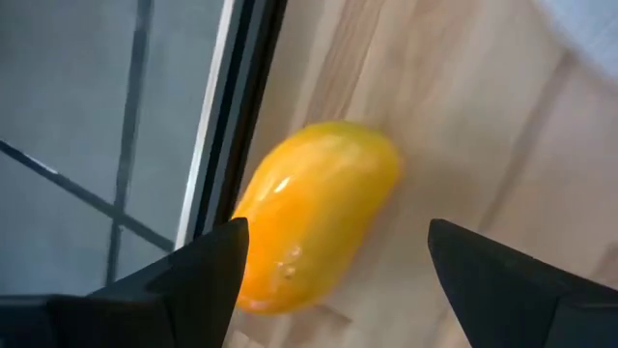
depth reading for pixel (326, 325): 0.197 meters.
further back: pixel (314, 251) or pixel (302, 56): Pixel (302, 56).
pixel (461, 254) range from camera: 0.087 meters.
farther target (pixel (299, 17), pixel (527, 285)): Pixel (299, 17).
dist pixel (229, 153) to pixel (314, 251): 0.088 meters.
